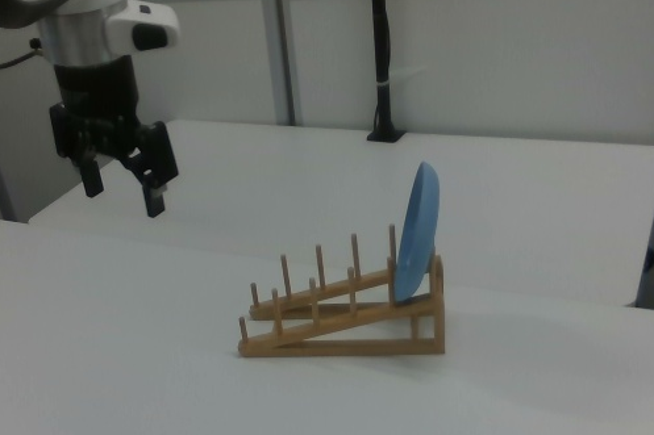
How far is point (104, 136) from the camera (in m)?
0.797
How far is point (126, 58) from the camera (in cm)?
77.6
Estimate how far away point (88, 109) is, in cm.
76.7
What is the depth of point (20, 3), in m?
0.633
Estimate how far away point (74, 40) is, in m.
0.720
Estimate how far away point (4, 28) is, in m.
0.649
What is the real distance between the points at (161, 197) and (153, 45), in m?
0.156
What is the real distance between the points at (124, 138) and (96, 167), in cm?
9.8
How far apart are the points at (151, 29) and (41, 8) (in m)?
0.114
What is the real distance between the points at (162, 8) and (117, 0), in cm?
5.2
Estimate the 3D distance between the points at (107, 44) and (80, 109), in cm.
7.2
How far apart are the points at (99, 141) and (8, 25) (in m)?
0.185
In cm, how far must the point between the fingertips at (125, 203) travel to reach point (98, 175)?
4.8
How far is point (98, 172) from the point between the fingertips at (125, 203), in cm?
5.0
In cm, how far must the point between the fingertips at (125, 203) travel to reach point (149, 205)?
5.2
